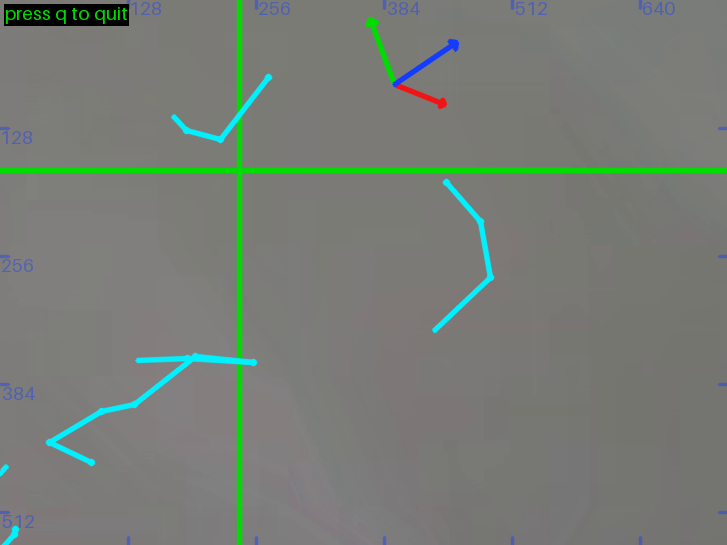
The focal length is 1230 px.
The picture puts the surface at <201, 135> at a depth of 479 millimetres.
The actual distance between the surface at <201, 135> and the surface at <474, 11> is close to 116 millimetres.
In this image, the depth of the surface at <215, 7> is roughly 465 millimetres.
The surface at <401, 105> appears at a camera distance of 475 millimetres.
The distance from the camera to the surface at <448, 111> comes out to 473 millimetres.
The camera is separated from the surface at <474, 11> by 456 millimetres.
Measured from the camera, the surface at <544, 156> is 471 millimetres away.
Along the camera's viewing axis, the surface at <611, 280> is 476 millimetres out.
